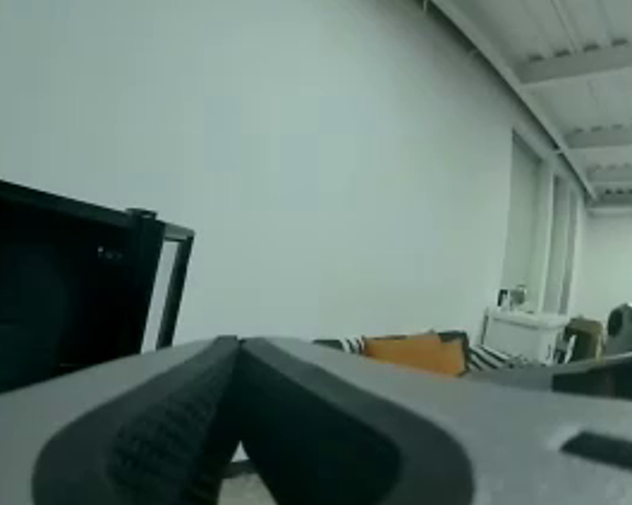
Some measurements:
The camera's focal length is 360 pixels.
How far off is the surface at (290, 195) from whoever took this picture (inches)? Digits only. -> 57.2
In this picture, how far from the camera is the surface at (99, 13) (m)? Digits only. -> 0.833
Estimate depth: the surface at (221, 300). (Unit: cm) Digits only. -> 129.7
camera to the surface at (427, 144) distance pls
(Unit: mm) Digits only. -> 2139
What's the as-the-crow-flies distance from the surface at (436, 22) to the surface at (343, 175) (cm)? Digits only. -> 153.4
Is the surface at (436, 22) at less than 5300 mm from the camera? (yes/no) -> Yes.
